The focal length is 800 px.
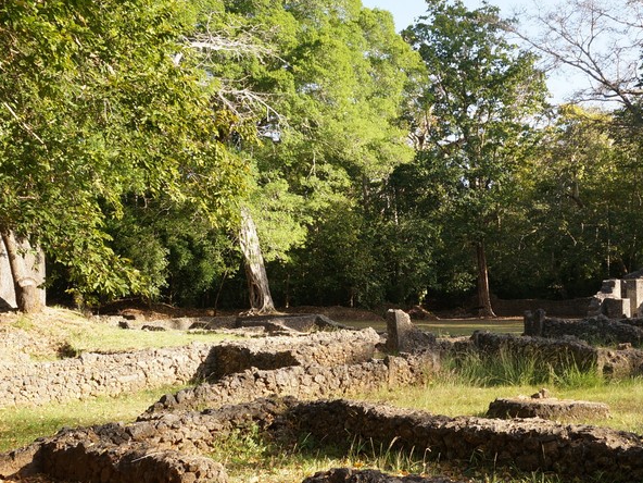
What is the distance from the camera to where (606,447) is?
6328mm

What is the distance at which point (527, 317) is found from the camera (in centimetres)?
1890

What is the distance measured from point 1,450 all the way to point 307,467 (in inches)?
142

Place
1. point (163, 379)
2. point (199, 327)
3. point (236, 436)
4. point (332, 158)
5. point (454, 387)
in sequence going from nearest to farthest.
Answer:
point (236, 436) → point (454, 387) → point (163, 379) → point (199, 327) → point (332, 158)

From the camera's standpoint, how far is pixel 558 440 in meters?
6.69

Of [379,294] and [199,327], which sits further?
[379,294]

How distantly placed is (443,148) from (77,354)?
2229cm

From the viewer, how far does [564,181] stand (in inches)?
1368

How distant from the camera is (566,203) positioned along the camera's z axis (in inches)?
1341

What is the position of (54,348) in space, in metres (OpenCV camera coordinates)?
(-5.47, 2.26, 17.62)

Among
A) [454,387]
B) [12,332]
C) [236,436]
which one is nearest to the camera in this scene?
[236,436]

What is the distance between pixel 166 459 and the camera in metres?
6.87

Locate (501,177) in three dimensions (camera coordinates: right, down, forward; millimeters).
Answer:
(7861, -2783, 34270)

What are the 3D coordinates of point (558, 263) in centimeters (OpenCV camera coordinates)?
(1032, 96, 3368)

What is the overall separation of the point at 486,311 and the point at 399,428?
25.5m

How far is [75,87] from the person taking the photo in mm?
9950

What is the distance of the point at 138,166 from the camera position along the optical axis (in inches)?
440

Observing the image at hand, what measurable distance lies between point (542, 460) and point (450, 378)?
570cm

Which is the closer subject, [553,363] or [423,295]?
[553,363]

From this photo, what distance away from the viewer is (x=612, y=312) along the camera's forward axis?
20.8 metres

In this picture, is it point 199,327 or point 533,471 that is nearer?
point 533,471

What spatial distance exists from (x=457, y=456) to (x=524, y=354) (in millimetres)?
6102

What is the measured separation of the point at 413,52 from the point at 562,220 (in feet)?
32.0
